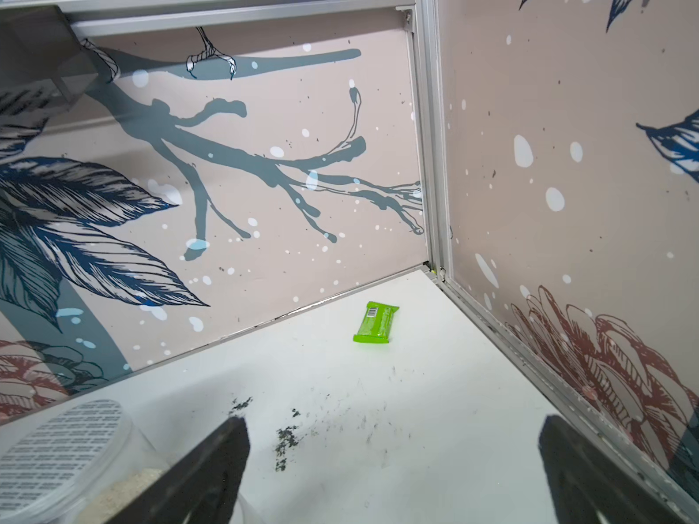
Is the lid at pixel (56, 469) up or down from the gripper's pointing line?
down
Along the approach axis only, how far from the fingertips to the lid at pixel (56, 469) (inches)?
about 2.5 in
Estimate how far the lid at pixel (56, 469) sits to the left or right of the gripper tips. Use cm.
24.2 cm to the left
